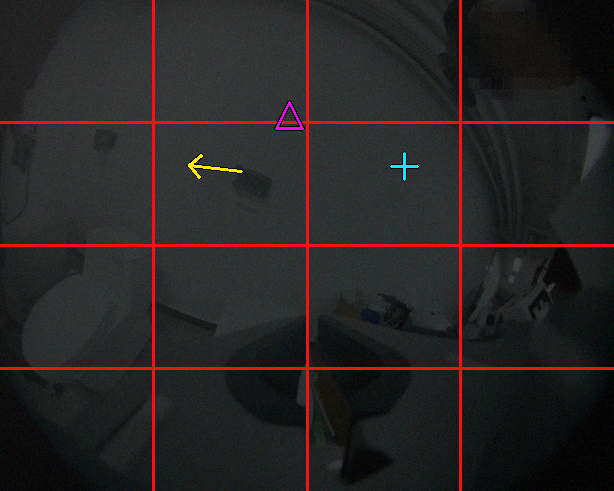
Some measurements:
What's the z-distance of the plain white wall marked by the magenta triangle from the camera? 58.4 centimetres.
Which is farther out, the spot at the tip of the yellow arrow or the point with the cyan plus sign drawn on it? The point with the cyan plus sign drawn on it.
